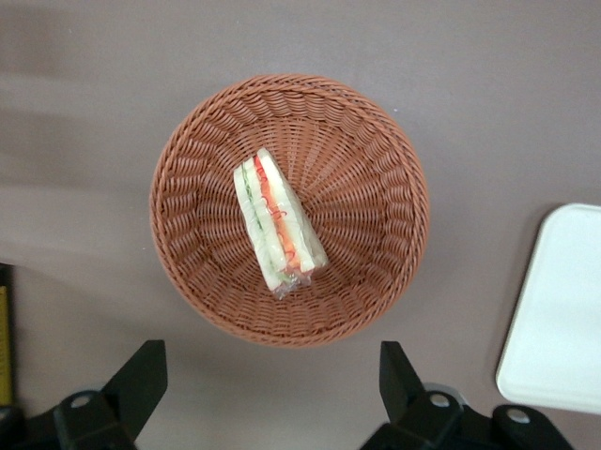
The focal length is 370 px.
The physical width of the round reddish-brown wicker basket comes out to 0.288 m.
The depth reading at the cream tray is 0.448 m.
